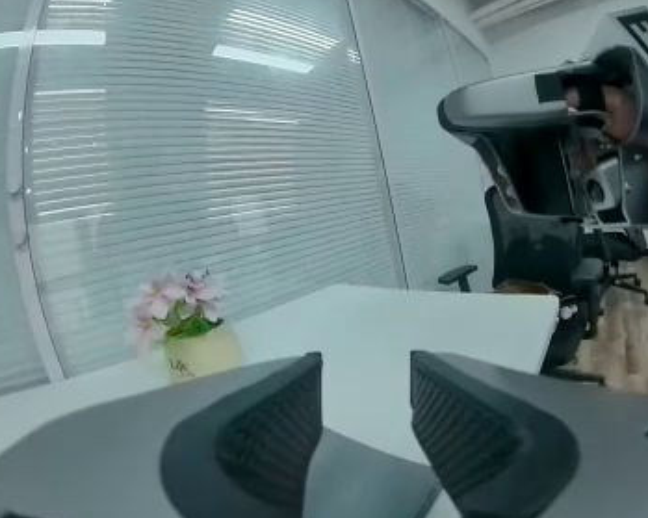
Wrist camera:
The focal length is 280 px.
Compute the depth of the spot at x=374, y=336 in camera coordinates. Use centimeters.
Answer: approximately 46.1 cm
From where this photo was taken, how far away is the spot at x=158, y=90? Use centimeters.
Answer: approximately 55.4 cm
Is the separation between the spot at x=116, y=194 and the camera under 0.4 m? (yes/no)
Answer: no
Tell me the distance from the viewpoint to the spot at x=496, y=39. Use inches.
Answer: approximately 75.7 in
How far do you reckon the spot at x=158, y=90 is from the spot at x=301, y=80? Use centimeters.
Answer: approximately 43.3 cm
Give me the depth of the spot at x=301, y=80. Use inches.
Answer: approximately 30.7 in
